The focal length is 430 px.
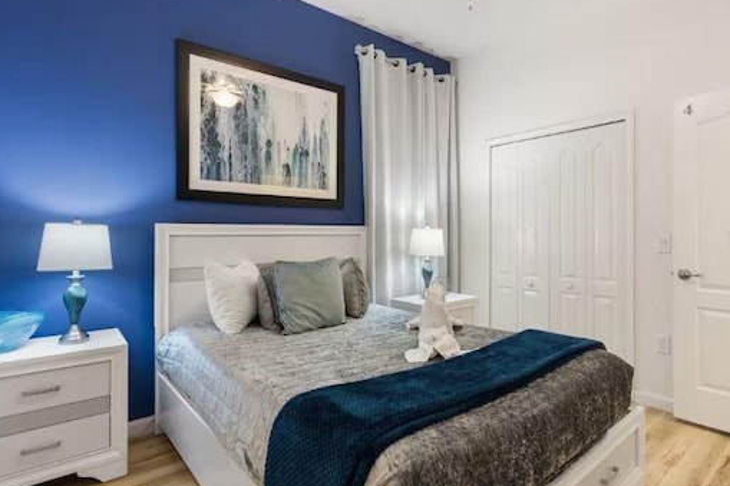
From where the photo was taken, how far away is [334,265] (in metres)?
2.69

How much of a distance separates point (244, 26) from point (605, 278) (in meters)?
3.12

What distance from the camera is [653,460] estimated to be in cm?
220

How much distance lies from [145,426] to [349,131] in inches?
96.6

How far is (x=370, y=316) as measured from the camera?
2733 millimetres

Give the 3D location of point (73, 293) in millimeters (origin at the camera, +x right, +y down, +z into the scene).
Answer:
(-1385, 239, 2083)

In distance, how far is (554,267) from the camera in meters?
3.42

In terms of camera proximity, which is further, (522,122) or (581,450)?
(522,122)

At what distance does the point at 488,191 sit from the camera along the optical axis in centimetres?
388

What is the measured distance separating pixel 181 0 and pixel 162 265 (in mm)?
1623

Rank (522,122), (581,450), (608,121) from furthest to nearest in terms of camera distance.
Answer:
1. (522,122)
2. (608,121)
3. (581,450)

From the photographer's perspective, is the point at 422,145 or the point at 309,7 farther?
the point at 422,145

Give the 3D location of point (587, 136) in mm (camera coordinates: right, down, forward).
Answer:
(1692, -806, 3200)

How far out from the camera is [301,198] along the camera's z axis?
10.3 ft

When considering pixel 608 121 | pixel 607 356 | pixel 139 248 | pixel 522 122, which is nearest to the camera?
pixel 607 356

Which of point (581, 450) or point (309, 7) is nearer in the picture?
point (581, 450)

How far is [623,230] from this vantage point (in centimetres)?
301

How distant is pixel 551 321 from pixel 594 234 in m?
0.78

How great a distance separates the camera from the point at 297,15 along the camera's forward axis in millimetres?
3126

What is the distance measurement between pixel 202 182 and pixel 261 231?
0.47m

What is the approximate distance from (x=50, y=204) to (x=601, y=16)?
3756 mm

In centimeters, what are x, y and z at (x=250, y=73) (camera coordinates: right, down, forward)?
(-76, -113, 288)

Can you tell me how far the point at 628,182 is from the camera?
2951 millimetres
